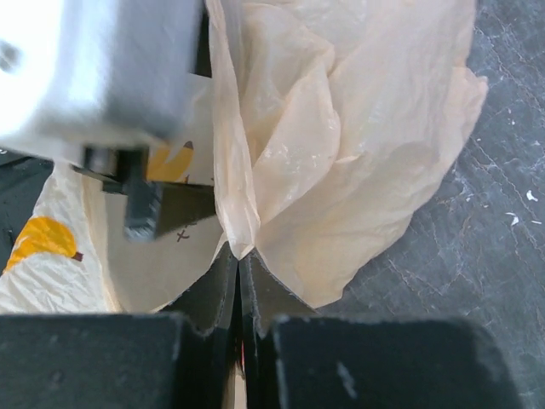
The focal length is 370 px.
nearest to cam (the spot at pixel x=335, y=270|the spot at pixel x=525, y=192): the spot at pixel x=335, y=270
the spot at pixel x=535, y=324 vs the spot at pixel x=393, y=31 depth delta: 118 mm
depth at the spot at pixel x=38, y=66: 69 mm
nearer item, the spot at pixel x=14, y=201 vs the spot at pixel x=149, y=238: the spot at pixel x=149, y=238
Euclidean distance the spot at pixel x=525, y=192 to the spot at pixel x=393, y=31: 214 mm
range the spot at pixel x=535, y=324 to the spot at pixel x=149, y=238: 336 mm
